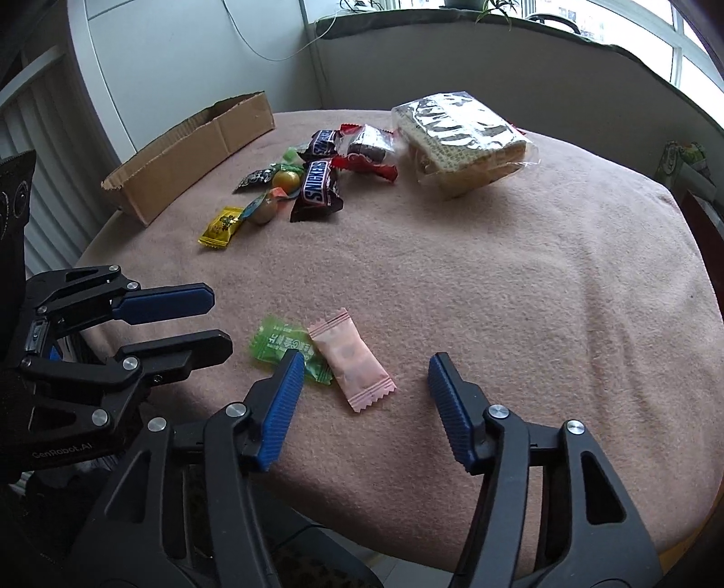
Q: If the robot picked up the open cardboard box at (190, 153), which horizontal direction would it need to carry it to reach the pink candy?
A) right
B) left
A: A
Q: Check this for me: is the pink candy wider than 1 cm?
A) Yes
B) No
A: A
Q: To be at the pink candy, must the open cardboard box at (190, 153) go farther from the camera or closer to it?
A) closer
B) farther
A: A
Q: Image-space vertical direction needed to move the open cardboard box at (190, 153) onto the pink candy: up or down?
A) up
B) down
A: B
